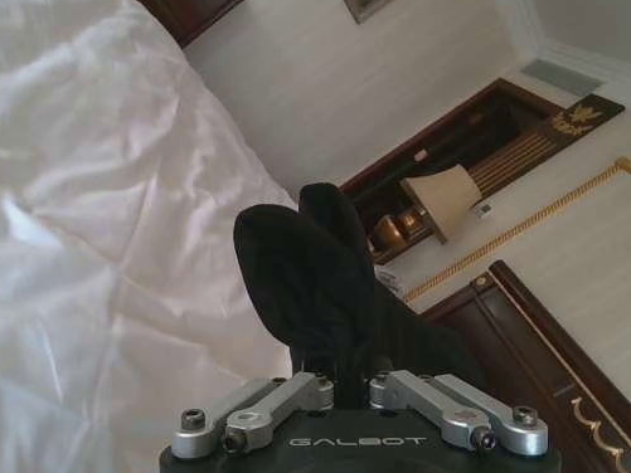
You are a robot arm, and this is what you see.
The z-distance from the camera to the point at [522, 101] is 341.3 cm.
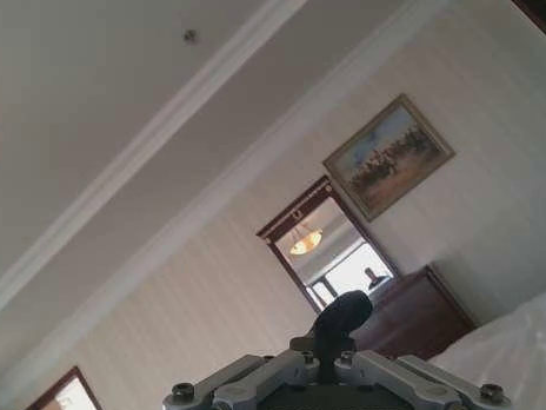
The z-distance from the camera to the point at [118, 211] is 337.5 cm.
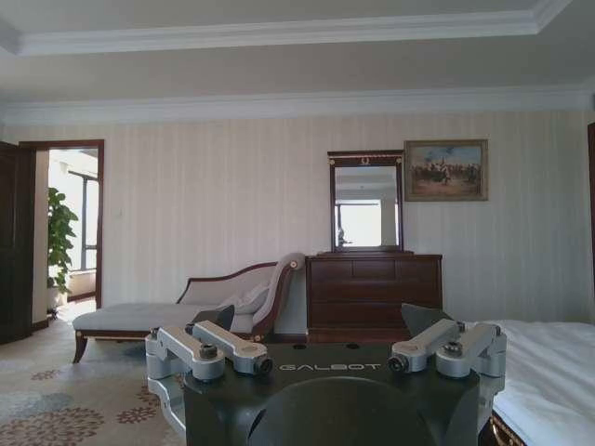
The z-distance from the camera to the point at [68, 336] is 378.1 cm.
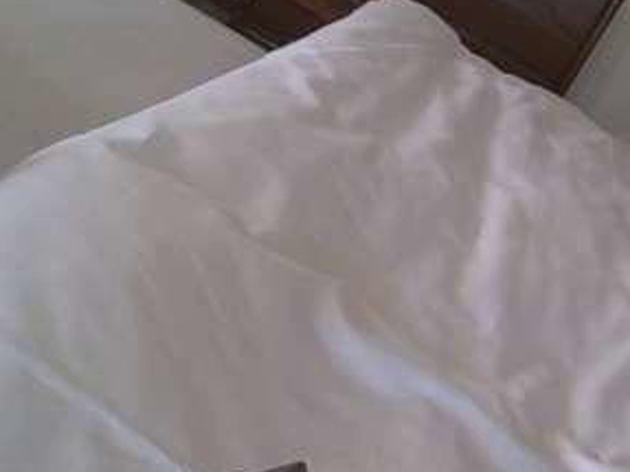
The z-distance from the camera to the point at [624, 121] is 343.0 cm.
